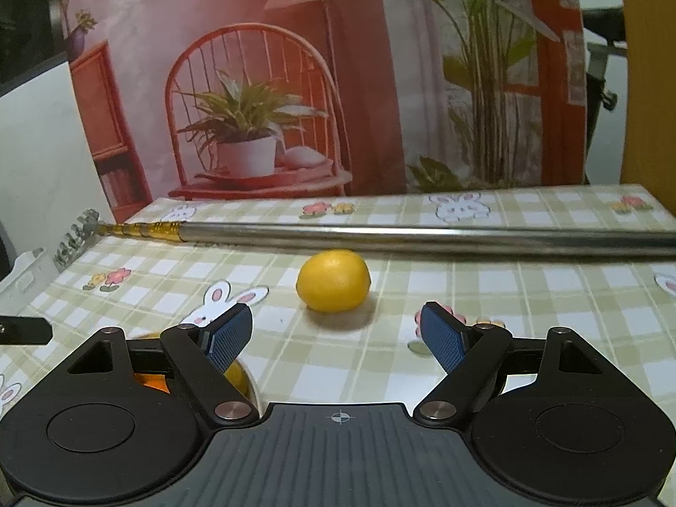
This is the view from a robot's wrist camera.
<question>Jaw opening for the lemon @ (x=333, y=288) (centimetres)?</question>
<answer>6.4 centimetres.</answer>
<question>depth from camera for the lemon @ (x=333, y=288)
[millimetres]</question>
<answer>275 millimetres.</answer>
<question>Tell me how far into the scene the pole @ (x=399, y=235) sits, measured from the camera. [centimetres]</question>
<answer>35.0 centimetres.</answer>
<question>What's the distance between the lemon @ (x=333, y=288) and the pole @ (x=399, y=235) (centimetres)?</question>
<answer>10.8 centimetres.</answer>
